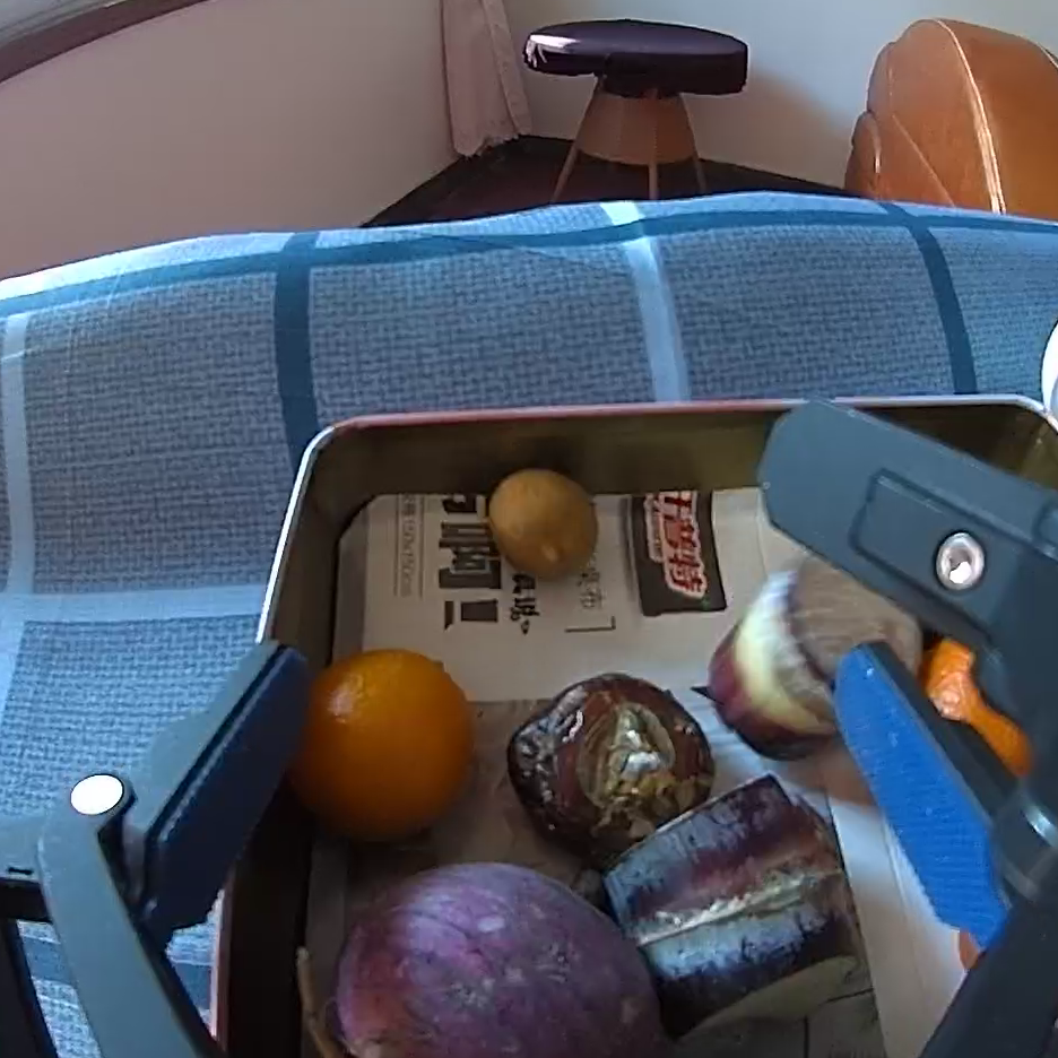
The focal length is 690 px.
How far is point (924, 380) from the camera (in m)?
0.204
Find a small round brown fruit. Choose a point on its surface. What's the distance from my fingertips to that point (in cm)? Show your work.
Where the fingertips would meet: at (567, 638), depth ≈ 13.1 cm
Small round brown fruit: at (541, 519), depth ≈ 16.3 cm
Ahead = object depth − fingertip depth = 16.3 − 13.1 = 3.2 cm
Right of the fingertips ≈ -0.6 cm
Down from the fingertips ≈ -2.0 cm
Distance = √(ahead² + right² + down²) = √(3.2² + (-0.6)² + (-2.0)²) = 3.8 cm
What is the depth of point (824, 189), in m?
2.109
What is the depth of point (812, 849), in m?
0.100
